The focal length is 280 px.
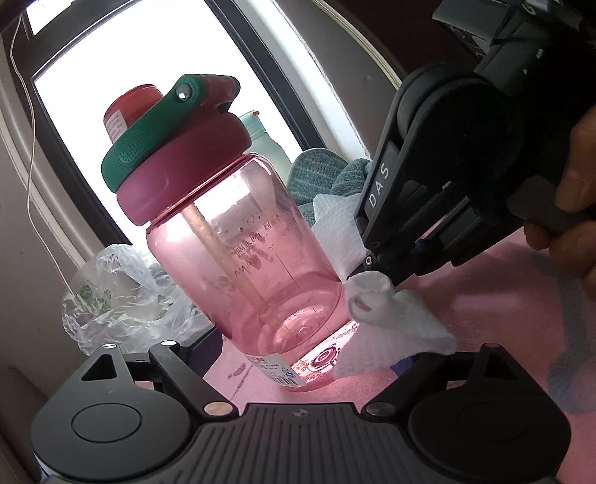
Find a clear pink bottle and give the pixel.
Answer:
[242, 261]

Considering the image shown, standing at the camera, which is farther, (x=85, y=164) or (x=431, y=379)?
(x=85, y=164)

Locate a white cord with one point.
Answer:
[32, 153]

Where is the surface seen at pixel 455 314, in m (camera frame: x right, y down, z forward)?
(0.098, 0.036, 0.156)

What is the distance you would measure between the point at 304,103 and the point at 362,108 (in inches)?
5.66

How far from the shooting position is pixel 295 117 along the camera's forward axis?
54.7cm

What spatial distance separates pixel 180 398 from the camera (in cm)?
6.6

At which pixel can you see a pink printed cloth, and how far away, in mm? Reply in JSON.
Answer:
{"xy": [484, 298], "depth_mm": 150}

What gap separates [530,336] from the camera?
4.26 inches

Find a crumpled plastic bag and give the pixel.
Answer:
(112, 298)

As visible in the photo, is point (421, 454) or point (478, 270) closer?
point (421, 454)

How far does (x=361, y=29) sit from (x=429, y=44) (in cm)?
13.4

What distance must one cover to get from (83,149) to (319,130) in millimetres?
588

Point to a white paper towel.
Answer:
(380, 320)

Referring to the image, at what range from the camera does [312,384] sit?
0.147 m

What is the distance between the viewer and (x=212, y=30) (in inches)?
18.99

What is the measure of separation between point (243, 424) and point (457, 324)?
145 millimetres

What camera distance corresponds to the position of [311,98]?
1.668 feet

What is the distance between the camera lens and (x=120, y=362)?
71mm

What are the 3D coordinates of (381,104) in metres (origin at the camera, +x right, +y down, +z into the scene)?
(0.146, -0.279, 0.439)

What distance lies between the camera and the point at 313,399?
148 mm

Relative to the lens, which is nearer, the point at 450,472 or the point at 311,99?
the point at 450,472
